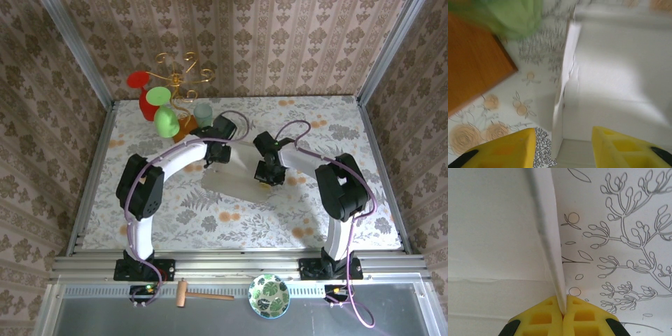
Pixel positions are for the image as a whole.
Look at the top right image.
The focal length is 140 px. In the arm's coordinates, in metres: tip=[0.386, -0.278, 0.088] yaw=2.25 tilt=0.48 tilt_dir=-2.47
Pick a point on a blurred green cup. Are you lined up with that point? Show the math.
Blurred green cup: pixel (514, 15)
Spot straight below the gripper: (563, 114)
Offset right in the picture ≈ -0.034 m
Offset up in the picture ≈ 0.084 m
Picture right, in the arm's axes = (cos(yaw), sin(yaw)) = (cos(2.25), sin(2.25)) = (-0.628, 0.778)
Picture up, in the arm's axes = (-sin(yaw), cos(yaw)) = (-0.778, -0.628)
Move = offset right · picture right + offset up · picture up = -0.034 · (-0.628, 0.778) + 0.084 · (-0.778, -0.628) = (-0.044, -0.079) m
Goal = tip + move = (0.386, -0.278) + (-0.044, -0.079) = (0.342, -0.357) m
Length of the move = √((-0.044)² + (-0.079)²) = 0.090 m
Lined up (within 0.02 m)? 0.090 ≥ 0.02, so no
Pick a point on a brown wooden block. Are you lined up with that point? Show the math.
Brown wooden block: pixel (472, 59)
Spot straight below the gripper: (563, 114)
Offset right in the picture ≈ -0.096 m
Offset up in the picture ≈ 0.064 m
Picture right, in the arm's axes = (cos(yaw), sin(yaw)) = (cos(2.25), sin(2.25)) = (-0.628, 0.778)
Picture up, in the arm's axes = (-sin(yaw), cos(yaw)) = (-0.778, -0.628)
Move = offset right · picture right + offset up · picture up = -0.096 · (-0.628, 0.778) + 0.064 · (-0.778, -0.628) = (0.010, -0.115) m
Goal = tip + move = (0.386, -0.278) + (0.010, -0.115) = (0.396, -0.393) m
Length of the move = √(0.010² + (-0.115)²) = 0.115 m
Lined up (within 0.02 m)? 0.115 ≥ 0.02, so no
